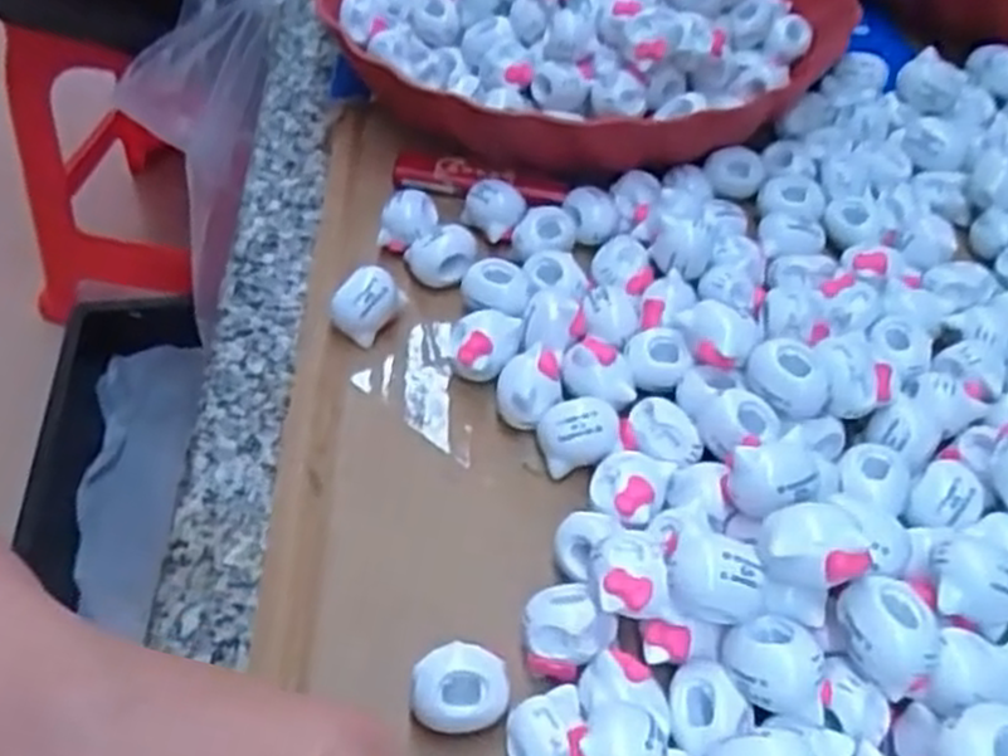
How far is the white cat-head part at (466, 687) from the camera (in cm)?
24.7
